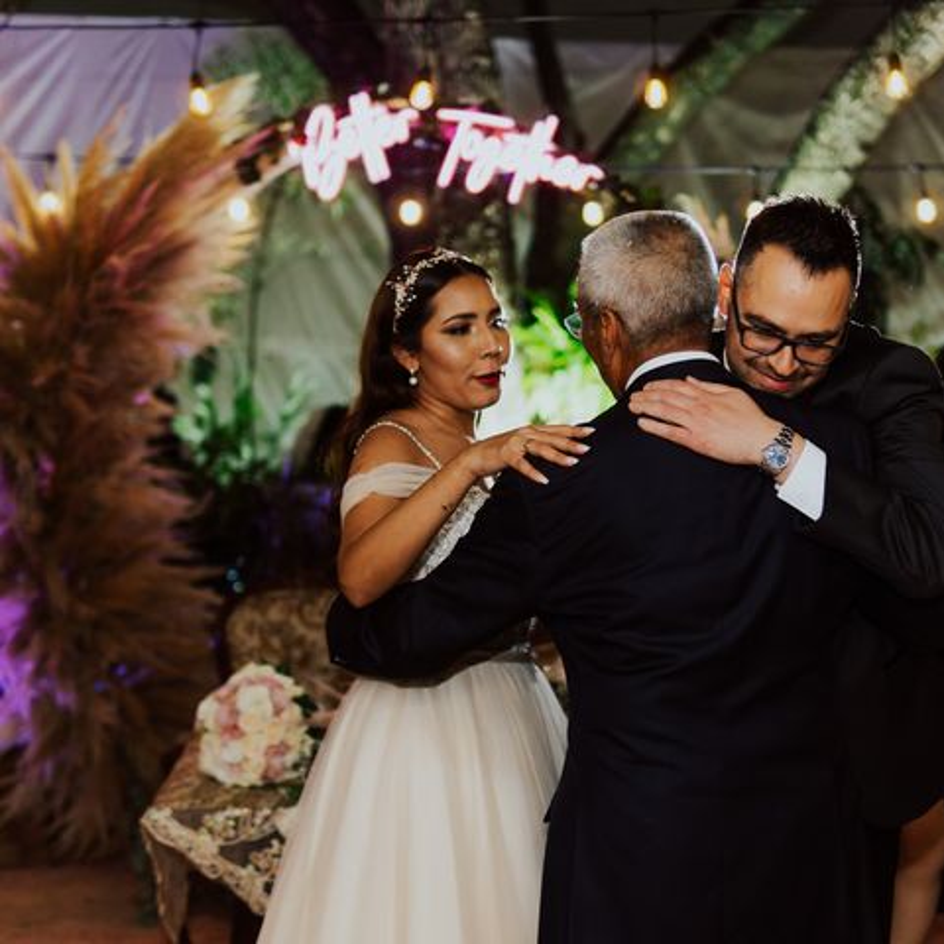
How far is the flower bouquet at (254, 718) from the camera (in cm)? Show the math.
Endpoints: (254, 662), (254, 787)
Real size ≈ 30.7 cm
Size in the image = 787 - 662 = 125 px
Focal length ≈ 1820 px
Distance = focal length × real size / size in the image = 1820 × 30.7 / 125 = 447.0 cm
